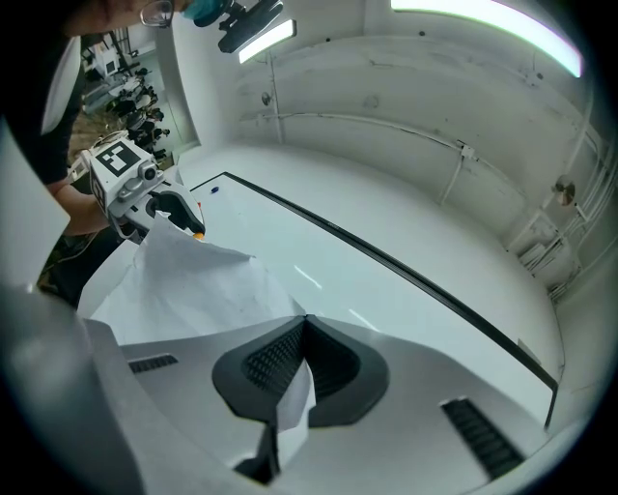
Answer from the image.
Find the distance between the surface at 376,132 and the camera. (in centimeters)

About 108.3 centimeters.

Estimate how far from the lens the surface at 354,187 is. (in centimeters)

About 114.4 centimeters.

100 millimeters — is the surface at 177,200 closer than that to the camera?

No.

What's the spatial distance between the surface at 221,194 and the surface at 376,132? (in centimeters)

About 145.0 centimeters.

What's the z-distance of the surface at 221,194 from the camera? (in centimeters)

About 37.9 centimeters.

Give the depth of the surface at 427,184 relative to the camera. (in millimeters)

About 1034 millimeters.

